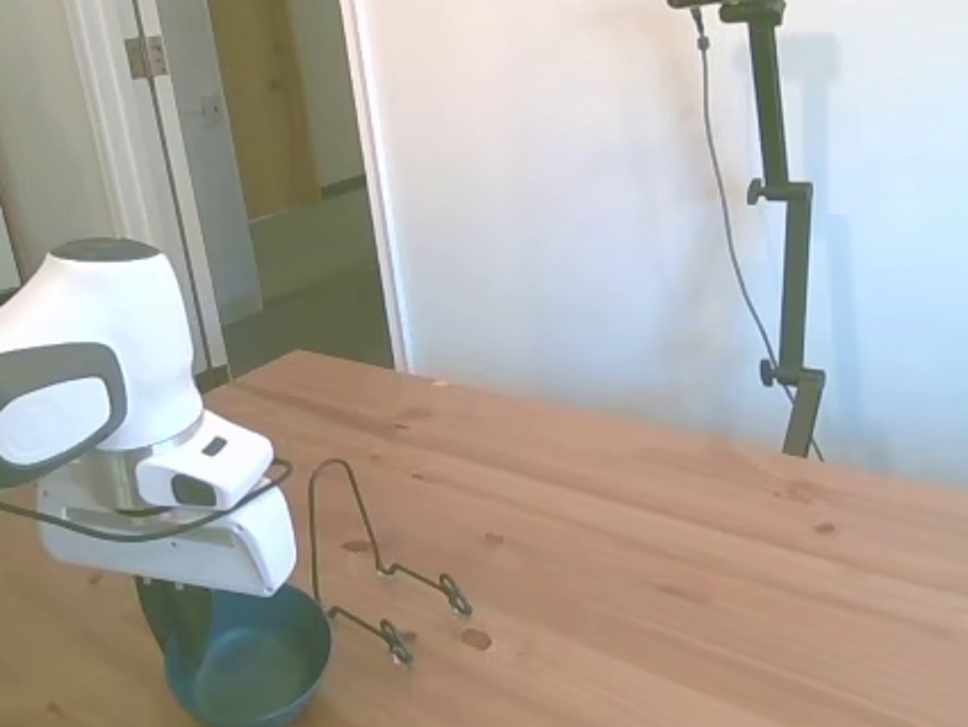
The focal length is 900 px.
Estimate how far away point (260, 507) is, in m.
0.618
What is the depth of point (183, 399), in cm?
61.6
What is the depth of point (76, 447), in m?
0.541
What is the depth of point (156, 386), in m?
0.594
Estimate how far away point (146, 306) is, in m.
0.580
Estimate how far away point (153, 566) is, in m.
0.654
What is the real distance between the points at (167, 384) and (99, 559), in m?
0.172
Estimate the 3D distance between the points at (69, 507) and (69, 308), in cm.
19.6
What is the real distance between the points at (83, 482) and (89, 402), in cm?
13.9
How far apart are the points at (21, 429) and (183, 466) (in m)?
0.116
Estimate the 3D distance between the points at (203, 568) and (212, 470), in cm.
8.9
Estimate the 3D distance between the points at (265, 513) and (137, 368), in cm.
13.4
